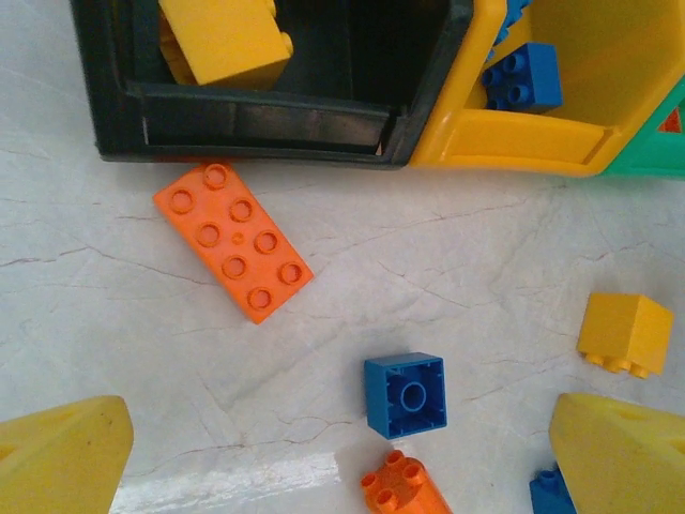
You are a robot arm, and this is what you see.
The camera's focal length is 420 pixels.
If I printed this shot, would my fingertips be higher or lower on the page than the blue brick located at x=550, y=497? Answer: higher
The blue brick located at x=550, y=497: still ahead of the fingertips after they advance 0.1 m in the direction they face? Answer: nope
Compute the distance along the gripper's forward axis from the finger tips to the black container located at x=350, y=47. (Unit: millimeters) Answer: 162 mm
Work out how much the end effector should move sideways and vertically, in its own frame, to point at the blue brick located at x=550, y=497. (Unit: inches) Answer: 4.5 in to the right and 5.6 in down
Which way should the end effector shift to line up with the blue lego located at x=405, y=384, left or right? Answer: right
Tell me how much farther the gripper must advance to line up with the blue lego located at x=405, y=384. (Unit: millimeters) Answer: 75 mm
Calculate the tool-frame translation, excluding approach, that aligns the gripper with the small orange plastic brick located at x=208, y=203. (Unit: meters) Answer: 0.050 m to the left and 0.020 m up
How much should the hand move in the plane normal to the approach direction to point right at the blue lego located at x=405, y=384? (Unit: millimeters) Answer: 30 mm to the right and 60 mm down
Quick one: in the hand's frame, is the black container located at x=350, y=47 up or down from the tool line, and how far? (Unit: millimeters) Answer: 75 mm up
